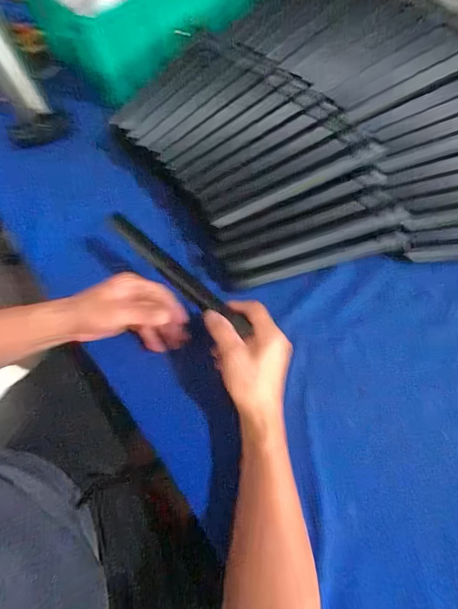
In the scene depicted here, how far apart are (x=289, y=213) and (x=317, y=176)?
0.062 meters

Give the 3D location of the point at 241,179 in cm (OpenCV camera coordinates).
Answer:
(2.2, -17.2, 49.0)

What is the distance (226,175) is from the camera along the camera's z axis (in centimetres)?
50.0

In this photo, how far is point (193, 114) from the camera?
569 millimetres

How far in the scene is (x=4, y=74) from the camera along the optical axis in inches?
25.58

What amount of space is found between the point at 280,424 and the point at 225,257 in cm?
24.1

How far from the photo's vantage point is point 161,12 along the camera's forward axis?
635 mm

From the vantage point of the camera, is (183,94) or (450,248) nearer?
(450,248)

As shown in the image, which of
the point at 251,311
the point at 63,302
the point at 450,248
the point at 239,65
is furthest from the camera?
the point at 239,65

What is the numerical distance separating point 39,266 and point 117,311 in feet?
2.013

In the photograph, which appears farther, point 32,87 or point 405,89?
point 32,87

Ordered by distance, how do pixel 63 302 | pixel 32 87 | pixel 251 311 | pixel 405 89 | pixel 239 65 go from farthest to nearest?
1. pixel 32 87
2. pixel 239 65
3. pixel 405 89
4. pixel 63 302
5. pixel 251 311

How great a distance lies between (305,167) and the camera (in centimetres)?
47.6

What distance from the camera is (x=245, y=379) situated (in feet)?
1.113

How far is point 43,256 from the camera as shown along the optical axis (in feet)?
2.930

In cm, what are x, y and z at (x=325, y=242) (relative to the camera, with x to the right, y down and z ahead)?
(13.1, -8.1, 44.9)

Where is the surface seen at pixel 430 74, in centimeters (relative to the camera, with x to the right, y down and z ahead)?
(30.1, -33.8, 50.1)

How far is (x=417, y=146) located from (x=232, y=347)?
40.7 centimetres

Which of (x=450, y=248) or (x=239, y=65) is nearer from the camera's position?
(x=450, y=248)

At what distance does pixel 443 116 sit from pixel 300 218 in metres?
0.267

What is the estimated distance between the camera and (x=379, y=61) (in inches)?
20.68

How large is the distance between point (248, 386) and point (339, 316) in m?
0.194

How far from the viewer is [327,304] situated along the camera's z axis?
46.3 centimetres
